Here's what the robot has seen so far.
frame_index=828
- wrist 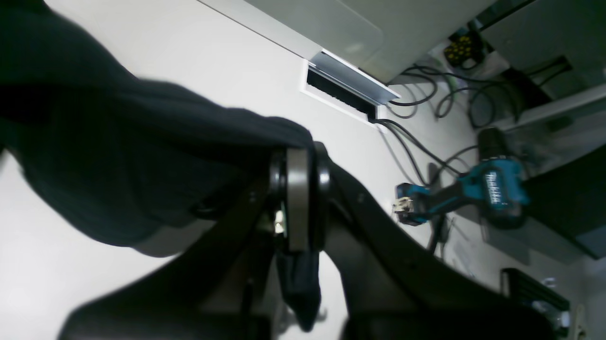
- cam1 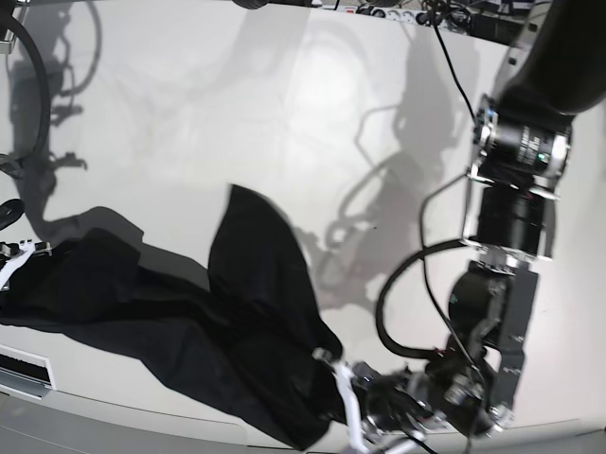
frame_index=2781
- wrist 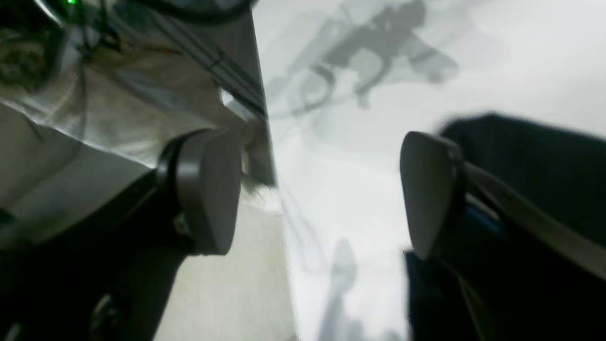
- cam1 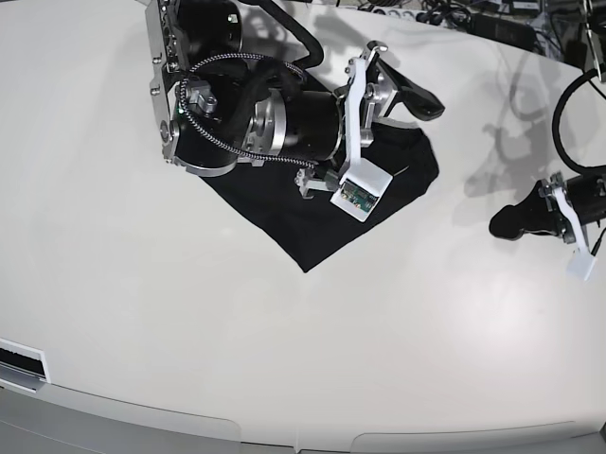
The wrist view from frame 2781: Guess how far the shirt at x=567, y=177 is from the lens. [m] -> 0.240 m
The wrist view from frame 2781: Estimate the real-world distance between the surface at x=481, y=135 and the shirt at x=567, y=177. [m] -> 0.076 m
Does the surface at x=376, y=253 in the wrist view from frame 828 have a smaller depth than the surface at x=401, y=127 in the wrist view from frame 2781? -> Yes
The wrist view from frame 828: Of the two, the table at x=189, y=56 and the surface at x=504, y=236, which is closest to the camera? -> The table at x=189, y=56
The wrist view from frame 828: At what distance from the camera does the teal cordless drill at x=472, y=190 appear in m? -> 0.462 m
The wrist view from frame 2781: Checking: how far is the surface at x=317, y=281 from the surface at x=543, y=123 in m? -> 0.263 m
